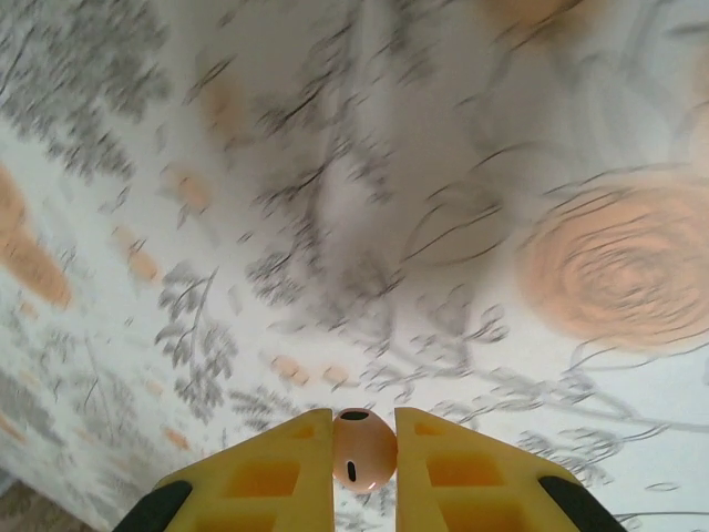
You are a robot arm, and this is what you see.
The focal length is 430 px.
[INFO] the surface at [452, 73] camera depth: 7.3 cm
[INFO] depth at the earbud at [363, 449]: 8.4 cm
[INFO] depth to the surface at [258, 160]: 10.1 cm
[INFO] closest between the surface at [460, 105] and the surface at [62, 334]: The surface at [460, 105]
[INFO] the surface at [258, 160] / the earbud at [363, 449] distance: 6.7 cm
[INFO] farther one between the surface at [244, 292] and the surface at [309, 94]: The surface at [244, 292]
